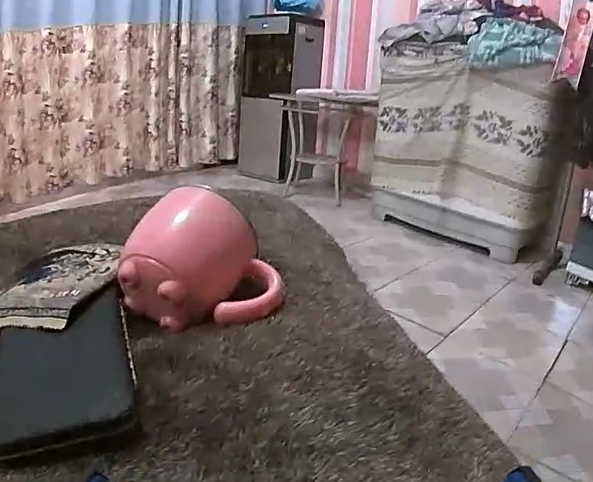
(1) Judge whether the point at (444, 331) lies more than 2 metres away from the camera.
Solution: no
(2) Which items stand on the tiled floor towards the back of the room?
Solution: A tall dark appliance-like unit, a small table with thin legs, and a bulky item draped with a cloth stand there.
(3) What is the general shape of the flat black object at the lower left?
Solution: Rectangular with rounded corners
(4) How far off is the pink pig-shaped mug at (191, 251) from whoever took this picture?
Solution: About 0.27 metres from the camera.
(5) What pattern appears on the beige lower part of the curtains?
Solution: A floral pattern
